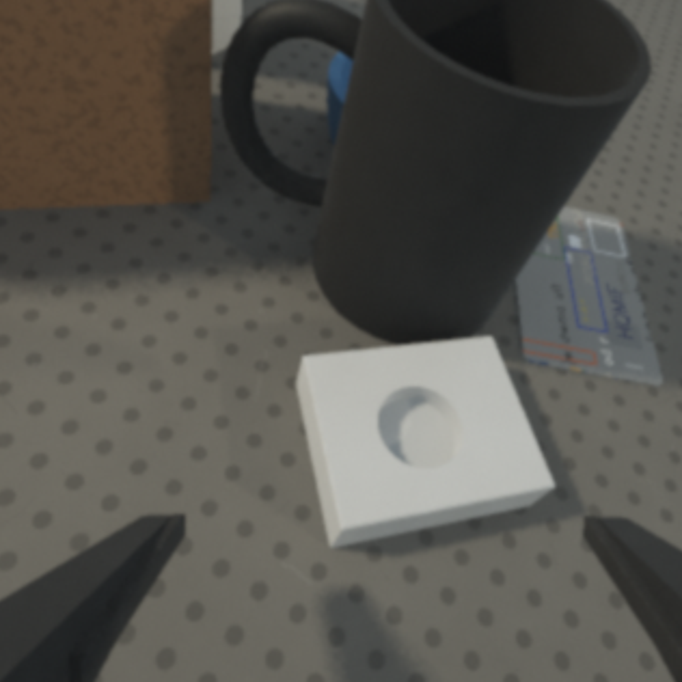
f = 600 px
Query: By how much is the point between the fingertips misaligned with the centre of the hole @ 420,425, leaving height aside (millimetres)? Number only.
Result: 42
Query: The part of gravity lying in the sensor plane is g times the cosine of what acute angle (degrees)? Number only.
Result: 56
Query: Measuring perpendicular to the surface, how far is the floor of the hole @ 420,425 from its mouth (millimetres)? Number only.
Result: 8
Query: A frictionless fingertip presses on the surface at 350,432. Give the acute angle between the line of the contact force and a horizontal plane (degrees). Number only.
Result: 90
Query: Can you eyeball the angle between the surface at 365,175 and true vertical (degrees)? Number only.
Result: 0
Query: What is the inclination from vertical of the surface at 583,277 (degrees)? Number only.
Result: 90
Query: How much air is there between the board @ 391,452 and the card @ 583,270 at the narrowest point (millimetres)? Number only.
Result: 20
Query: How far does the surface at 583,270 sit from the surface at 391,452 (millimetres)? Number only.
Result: 123
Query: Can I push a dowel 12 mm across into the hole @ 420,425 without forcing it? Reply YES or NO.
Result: YES.
